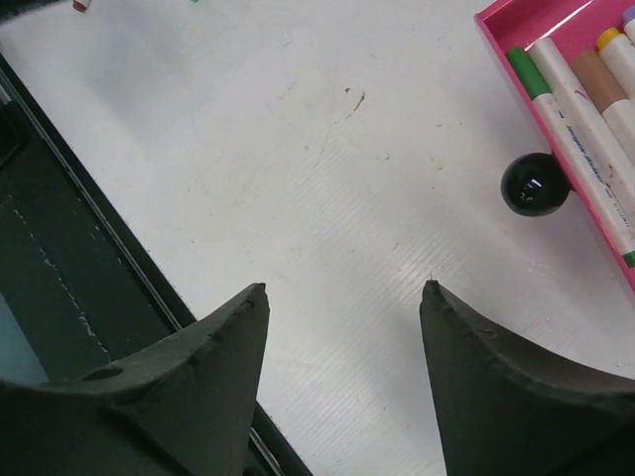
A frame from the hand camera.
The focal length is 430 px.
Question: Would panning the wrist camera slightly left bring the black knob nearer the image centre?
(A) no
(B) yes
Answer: A

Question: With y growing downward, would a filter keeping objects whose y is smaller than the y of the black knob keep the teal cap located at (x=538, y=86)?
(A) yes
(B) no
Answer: A

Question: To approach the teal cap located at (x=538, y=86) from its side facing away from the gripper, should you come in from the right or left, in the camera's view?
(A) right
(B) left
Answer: A

